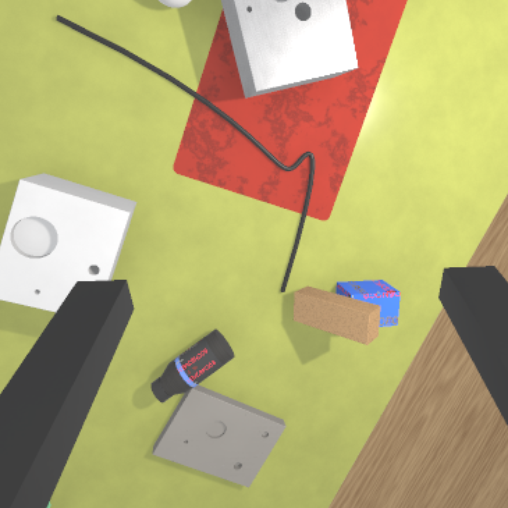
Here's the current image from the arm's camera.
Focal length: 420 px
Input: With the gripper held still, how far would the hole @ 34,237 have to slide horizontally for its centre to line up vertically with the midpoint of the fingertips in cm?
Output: 18cm
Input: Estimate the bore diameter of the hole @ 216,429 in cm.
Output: 3cm
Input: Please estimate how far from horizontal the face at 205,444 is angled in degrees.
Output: 1 degree
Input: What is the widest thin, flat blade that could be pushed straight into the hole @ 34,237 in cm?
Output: 4cm
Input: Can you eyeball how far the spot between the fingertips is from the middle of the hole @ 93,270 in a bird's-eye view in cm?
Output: 15cm
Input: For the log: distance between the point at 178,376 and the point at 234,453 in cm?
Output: 16cm
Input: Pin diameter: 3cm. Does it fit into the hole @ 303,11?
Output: no
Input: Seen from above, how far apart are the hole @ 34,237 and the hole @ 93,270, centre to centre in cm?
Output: 7cm
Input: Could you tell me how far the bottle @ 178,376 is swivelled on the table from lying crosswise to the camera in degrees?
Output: 34 degrees
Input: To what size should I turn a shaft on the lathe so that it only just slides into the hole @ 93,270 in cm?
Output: 1cm
